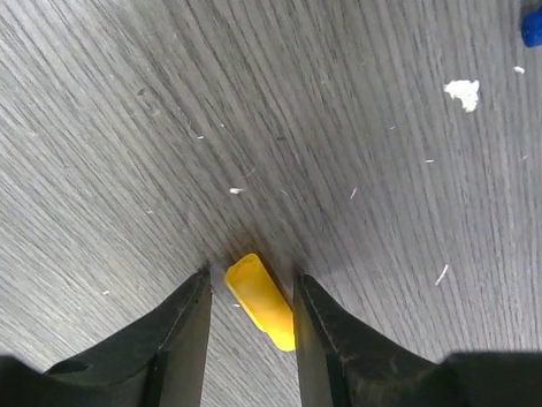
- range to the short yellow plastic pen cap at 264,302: 14.4 cm
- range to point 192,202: 12.8 cm
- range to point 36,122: 11.1 cm
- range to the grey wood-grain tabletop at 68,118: 11.0 cm
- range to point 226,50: 10.2 cm
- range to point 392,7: 9.9 cm
